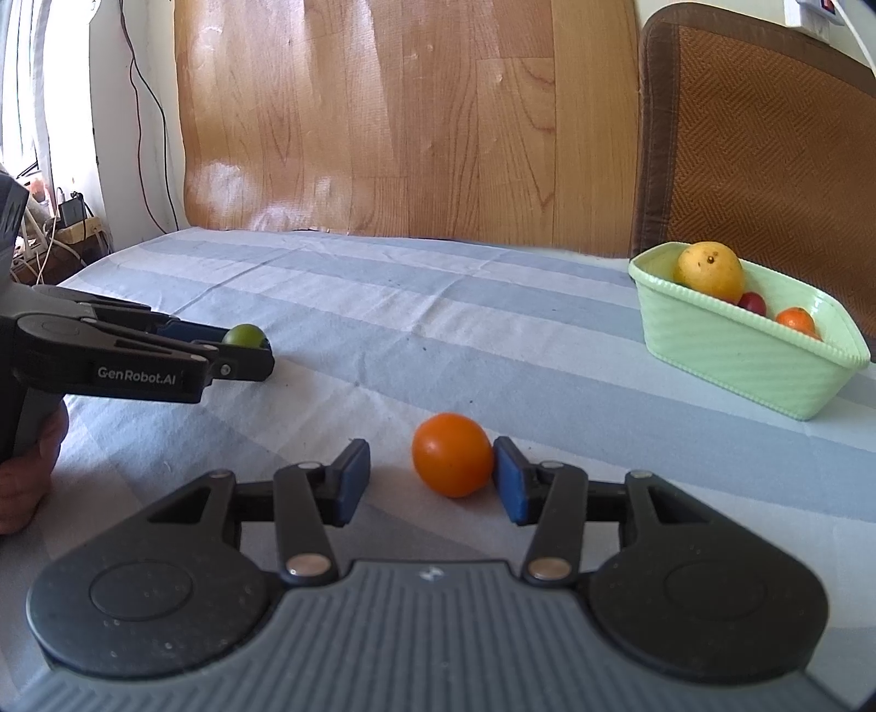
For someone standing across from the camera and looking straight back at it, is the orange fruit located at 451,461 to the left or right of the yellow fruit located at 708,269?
right
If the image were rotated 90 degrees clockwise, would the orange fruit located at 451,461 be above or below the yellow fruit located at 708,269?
above
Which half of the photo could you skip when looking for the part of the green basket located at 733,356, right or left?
left
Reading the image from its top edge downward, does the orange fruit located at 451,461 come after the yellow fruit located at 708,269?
yes
